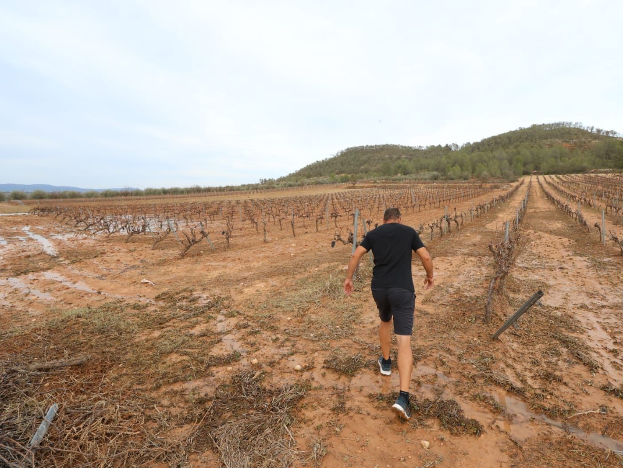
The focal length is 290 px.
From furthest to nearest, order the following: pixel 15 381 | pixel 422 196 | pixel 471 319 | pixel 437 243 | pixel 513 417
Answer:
pixel 422 196
pixel 437 243
pixel 471 319
pixel 15 381
pixel 513 417

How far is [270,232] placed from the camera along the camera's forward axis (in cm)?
1482

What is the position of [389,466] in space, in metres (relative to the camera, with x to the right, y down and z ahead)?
(0.64, 1.89, 2.31)

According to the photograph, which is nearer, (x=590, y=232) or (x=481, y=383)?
(x=481, y=383)

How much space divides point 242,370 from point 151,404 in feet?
3.23

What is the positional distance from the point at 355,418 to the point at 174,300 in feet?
15.4

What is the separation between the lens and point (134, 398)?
10.7 ft

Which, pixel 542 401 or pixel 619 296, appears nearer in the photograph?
pixel 542 401

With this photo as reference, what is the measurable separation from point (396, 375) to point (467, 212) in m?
17.1

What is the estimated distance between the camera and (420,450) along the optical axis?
7.95ft

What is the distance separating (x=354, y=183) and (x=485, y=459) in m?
62.6

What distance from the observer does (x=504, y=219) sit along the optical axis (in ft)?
50.0

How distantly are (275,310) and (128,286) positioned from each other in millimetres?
4256

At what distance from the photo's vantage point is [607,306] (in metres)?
4.83

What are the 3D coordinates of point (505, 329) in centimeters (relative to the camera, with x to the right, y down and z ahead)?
(261, 127, 372)

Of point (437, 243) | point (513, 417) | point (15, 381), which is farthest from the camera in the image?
point (437, 243)

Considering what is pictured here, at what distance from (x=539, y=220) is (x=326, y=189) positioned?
43.6m

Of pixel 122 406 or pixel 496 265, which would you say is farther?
pixel 496 265

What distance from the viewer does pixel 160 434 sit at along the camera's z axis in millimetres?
2761

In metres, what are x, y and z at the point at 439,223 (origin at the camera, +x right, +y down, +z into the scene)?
(5.81, -0.49, 12.69)

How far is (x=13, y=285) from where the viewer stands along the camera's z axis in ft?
25.7

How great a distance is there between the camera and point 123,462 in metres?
2.51

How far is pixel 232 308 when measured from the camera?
5661 millimetres
